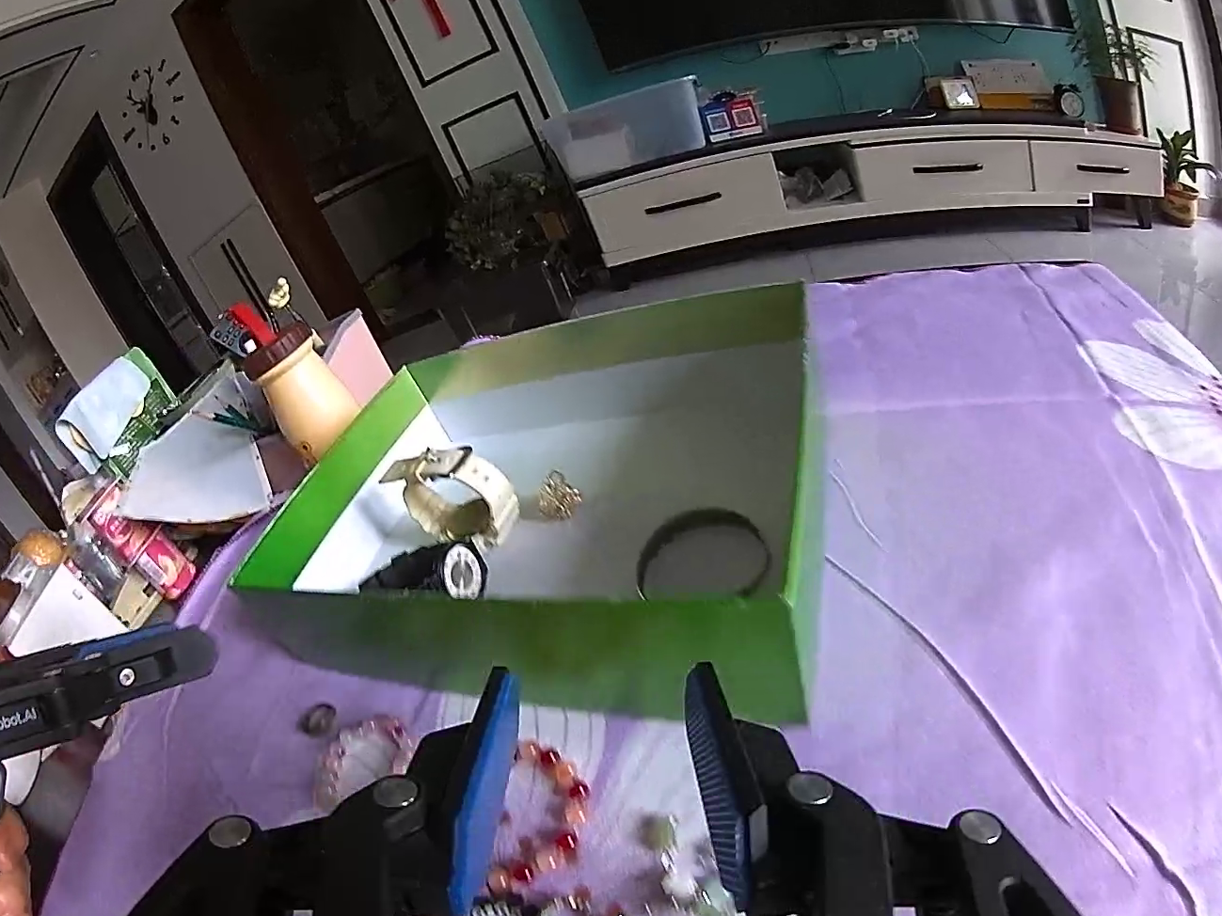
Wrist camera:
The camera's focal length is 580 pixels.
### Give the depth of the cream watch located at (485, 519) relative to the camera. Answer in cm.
Roughly 31 centimeters from the viewpoint.

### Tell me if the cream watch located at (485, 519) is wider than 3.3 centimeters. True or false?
True

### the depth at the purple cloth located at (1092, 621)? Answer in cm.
About 16 centimeters.

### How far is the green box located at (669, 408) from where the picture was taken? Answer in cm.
Depth: 35 centimeters.

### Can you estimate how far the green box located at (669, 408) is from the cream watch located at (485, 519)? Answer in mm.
Around 131 millimeters.

